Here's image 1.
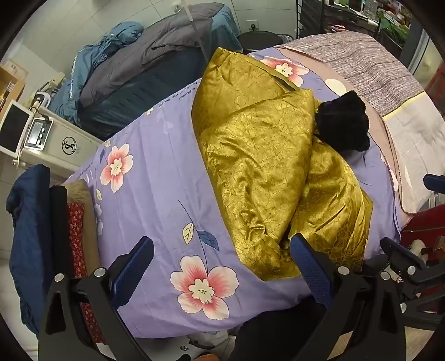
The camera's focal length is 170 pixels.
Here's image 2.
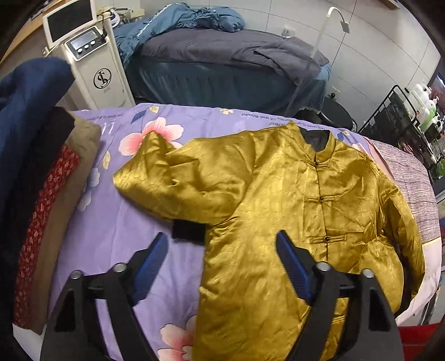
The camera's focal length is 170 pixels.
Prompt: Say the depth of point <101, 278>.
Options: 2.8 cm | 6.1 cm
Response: 6.1 cm

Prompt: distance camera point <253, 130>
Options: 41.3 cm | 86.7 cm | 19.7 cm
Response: 41.3 cm

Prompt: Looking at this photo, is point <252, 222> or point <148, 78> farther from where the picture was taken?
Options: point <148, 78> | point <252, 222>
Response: point <148, 78>

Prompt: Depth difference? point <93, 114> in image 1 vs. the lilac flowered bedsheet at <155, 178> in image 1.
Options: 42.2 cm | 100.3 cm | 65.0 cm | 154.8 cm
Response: 65.0 cm

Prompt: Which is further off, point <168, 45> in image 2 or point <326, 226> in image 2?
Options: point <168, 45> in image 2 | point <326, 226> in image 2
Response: point <168, 45> in image 2

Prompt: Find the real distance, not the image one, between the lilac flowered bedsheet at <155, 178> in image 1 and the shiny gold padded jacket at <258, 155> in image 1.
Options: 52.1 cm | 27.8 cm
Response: 27.8 cm

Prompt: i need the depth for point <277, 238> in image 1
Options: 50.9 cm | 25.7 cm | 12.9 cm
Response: 25.7 cm

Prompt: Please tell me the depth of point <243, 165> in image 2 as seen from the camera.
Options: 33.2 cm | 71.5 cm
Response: 33.2 cm

